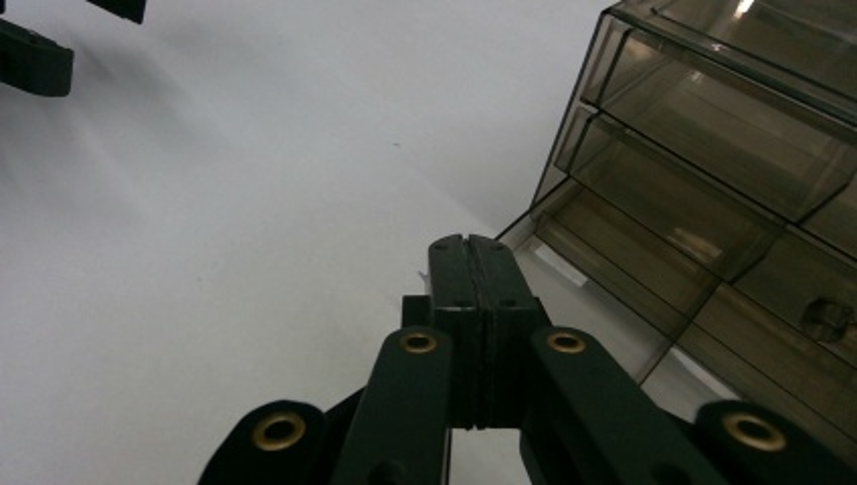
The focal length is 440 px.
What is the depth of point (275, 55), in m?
0.295
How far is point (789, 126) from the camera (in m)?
0.119
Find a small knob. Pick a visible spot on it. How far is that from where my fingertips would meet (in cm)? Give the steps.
Where the fingertips would meet: pixel (462, 267), depth ≈ 11.2 cm
Small knob: pixel (823, 320), depth ≈ 13.1 cm
Forward = object depth - fingertip depth = 13.1 - 11.2 = 1.9 cm
Right of the fingertips ≈ 11.0 cm
Down from the fingertips ≈ 1.7 cm
Straight-line distance = √(forward² + right² + down²) = √(1.9² + 11.0² + 1.7²) = 11.3 cm
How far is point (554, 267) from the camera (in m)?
0.204
